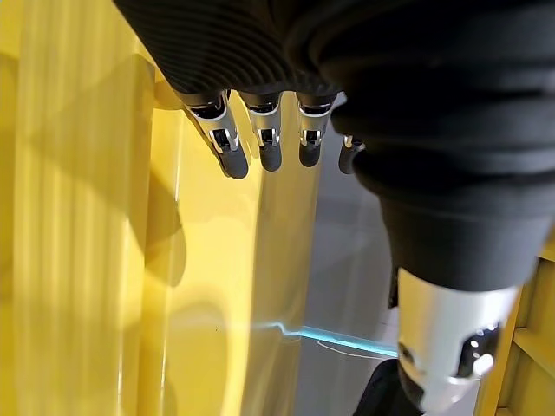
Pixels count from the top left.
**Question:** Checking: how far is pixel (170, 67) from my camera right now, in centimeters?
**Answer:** Estimated at 8.3 cm.

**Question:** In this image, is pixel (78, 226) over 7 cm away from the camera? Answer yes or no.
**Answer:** yes

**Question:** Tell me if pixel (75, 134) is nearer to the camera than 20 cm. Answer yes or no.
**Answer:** yes

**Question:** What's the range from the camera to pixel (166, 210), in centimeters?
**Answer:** Depth: 13.1 cm.

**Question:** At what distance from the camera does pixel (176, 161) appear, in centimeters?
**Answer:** Depth: 13.2 cm.

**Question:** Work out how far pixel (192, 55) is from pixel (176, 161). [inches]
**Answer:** They're about 2.5 in apart.

